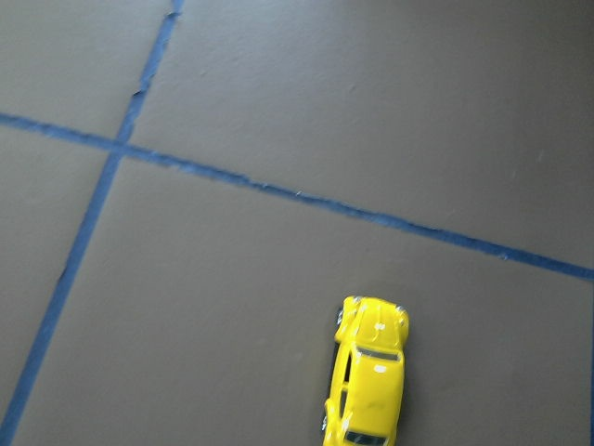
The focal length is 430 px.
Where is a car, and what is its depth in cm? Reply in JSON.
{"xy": [362, 406], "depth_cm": 26.5}
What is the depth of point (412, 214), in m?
0.346
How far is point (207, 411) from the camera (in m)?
0.288
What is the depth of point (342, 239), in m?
0.333
